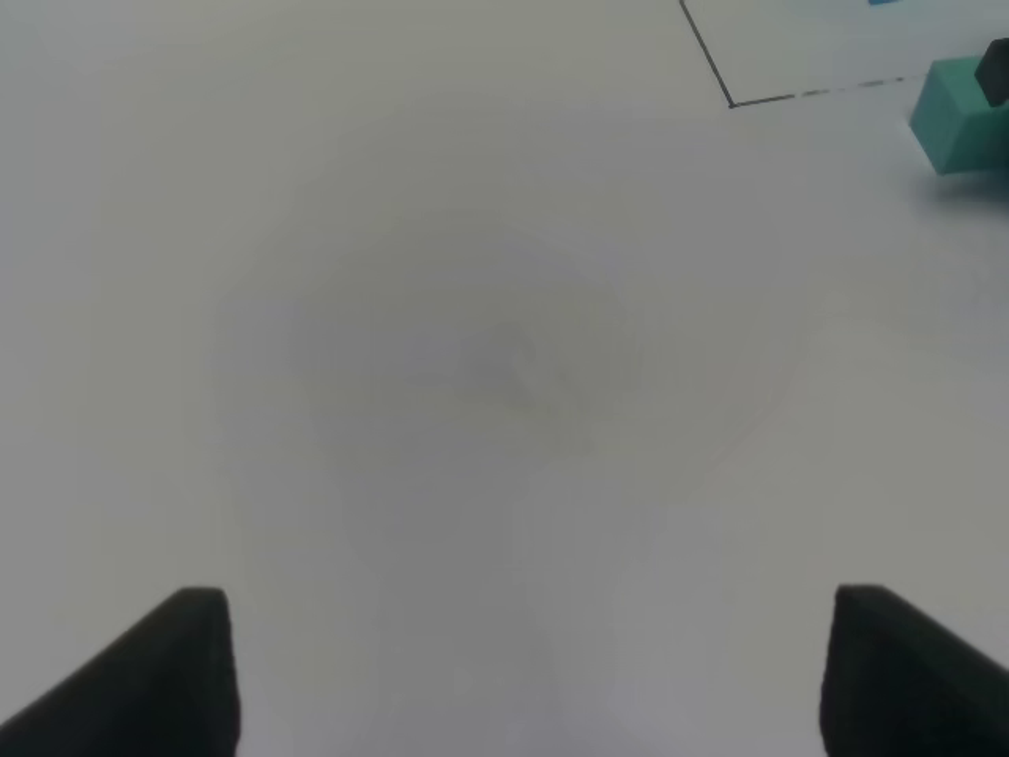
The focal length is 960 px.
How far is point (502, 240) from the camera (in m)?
0.47
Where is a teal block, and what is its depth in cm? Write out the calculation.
Location: (962, 115)
Opposite edges: (959, 59), (959, 172)
Size in pixels = 172 - 59 = 113 px
Physical size ≈ 5.5 cm
Distance from the camera = focal length × physical size / size in pixels = 960 × 5.5 / 113 = 46.7 cm
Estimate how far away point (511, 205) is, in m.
0.48
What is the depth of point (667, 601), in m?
0.36
